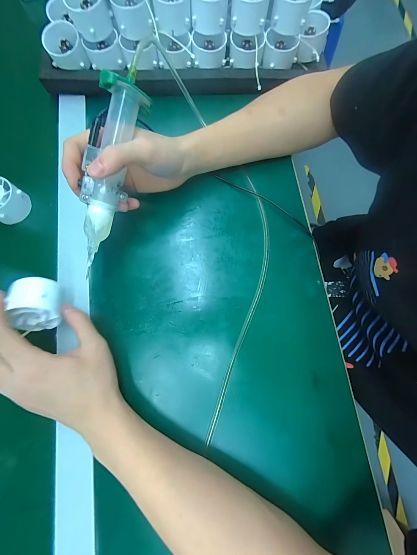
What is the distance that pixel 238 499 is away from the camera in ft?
0.747

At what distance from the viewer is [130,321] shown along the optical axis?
0.301m

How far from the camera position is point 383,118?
25.5 centimetres

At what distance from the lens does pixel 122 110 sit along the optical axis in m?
0.239

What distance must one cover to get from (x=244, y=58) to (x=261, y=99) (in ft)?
0.318

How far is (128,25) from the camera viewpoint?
1.078 feet

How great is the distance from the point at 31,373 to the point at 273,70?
0.495 metres

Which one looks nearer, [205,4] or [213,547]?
[213,547]

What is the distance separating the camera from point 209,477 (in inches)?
9.21

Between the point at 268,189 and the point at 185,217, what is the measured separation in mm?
124

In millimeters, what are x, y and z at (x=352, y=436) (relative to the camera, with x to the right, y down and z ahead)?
(160, 176, 270)

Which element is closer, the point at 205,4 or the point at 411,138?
the point at 411,138

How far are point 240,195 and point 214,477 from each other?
0.328 m

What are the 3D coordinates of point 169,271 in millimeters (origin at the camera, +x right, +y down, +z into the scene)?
(-51, -8, 318)

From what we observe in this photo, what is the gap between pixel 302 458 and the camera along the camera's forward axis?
0.270 meters

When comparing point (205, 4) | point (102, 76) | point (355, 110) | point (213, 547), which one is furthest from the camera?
point (205, 4)

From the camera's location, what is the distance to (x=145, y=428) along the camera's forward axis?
0.244 metres

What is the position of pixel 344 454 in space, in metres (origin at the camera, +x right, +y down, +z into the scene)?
(0.147, 0.191, 0.263)

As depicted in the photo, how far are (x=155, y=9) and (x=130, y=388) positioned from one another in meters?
0.485

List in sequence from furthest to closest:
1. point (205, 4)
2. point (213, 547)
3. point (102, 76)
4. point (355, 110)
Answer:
point (205, 4) > point (355, 110) > point (102, 76) > point (213, 547)

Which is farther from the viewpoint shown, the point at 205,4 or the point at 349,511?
the point at 205,4

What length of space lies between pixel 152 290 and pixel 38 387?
14.6 centimetres

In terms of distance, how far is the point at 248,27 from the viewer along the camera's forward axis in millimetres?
338
